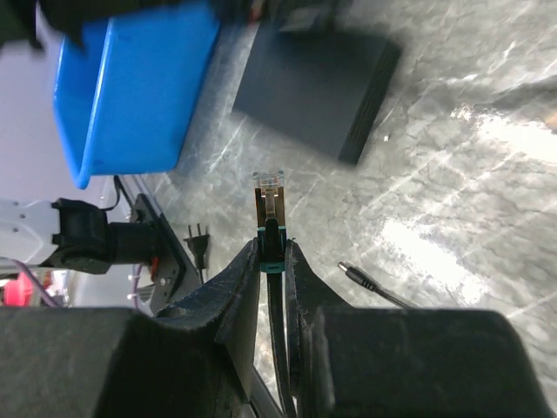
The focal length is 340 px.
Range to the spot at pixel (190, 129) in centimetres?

48.3

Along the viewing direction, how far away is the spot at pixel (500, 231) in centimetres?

19.6

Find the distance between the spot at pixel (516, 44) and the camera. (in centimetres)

19.8

